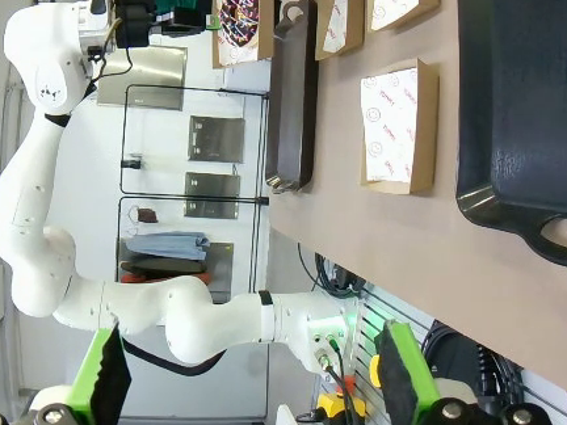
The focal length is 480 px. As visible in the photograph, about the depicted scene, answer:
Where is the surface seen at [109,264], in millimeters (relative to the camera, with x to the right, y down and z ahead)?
(-1630, 495, 4263)

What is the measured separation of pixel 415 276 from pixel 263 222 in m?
4.069

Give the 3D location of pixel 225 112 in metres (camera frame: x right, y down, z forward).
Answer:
(-0.546, -0.949, 4.410)

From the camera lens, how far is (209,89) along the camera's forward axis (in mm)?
4357

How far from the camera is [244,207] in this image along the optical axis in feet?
14.837

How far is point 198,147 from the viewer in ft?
14.388

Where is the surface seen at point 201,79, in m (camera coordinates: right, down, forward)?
(-0.763, -1.256, 4.321)

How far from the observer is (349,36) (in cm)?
66.3

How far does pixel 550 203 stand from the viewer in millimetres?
317

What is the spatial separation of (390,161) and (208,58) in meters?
4.092

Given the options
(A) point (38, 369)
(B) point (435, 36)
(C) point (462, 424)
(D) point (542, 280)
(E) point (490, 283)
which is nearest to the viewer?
(C) point (462, 424)

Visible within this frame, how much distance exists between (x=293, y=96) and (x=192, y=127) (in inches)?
138.65

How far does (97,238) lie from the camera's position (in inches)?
166.40

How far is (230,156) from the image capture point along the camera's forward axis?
4.456 metres

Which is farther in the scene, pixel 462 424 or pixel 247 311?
pixel 247 311

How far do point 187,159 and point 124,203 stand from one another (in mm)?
726

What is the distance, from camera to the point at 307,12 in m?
0.855

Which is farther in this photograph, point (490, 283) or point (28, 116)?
point (28, 116)

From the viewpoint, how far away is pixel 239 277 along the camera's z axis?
4.539 meters

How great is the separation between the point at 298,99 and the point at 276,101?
0.192 m

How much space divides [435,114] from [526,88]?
144 millimetres

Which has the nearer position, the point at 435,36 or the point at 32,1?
the point at 435,36

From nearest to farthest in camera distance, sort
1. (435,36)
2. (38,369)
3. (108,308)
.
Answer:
(435,36) → (108,308) → (38,369)
